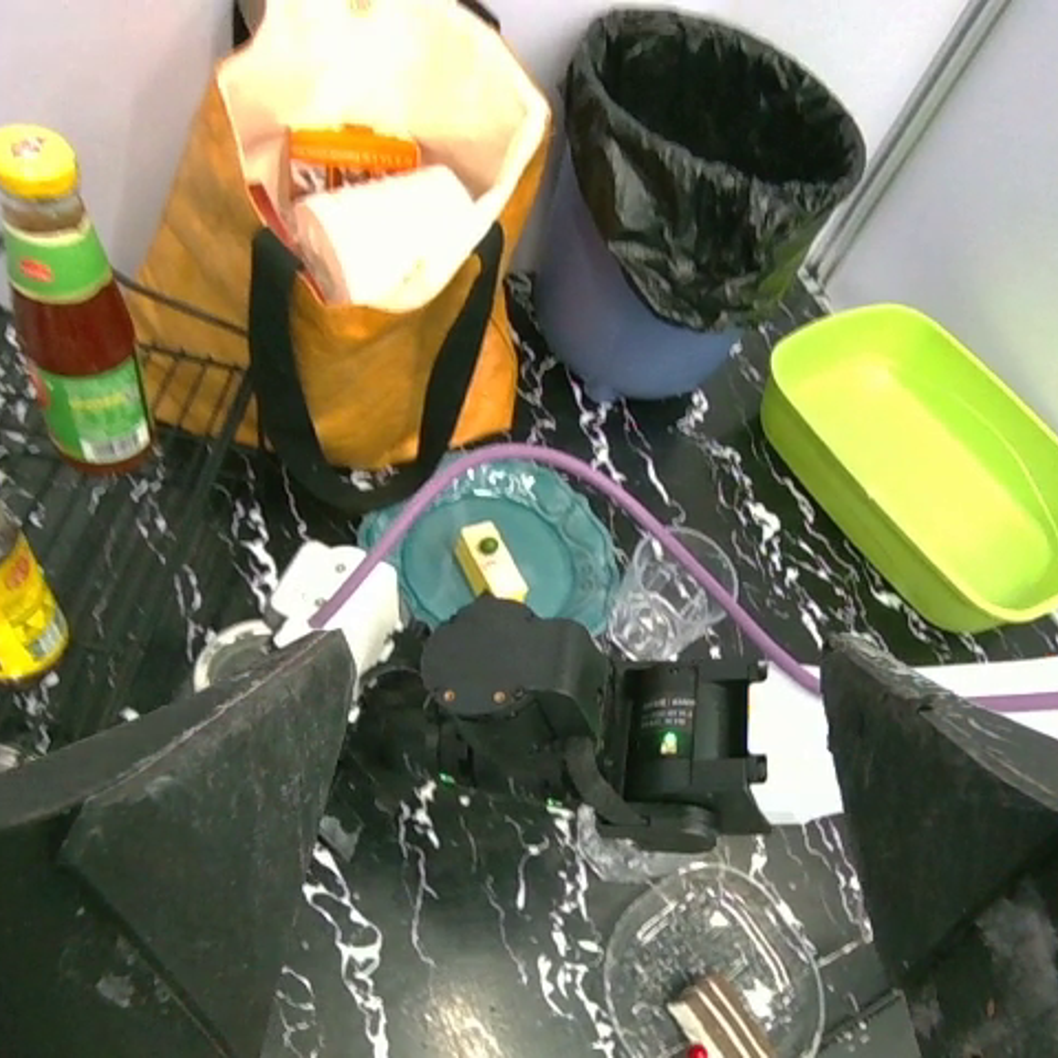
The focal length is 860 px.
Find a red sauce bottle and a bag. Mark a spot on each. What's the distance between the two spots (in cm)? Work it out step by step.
Red sauce bottle: at (71, 314), depth ~ 39.7 cm
Bag: at (364, 386), depth ~ 60.2 cm
Difference across the image ~ 8.4 cm
Depth difference = 60.2 - 39.7 = 20.5 cm
Total distance = sqrt(difference across the image**2 + depth difference**2) = sqrt(8.4**2 + 20.5**2) = 22.2 cm
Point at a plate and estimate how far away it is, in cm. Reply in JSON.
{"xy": [708, 920], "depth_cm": 59.5}
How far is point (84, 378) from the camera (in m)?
0.426
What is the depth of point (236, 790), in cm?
10.2
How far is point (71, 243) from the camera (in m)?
0.377
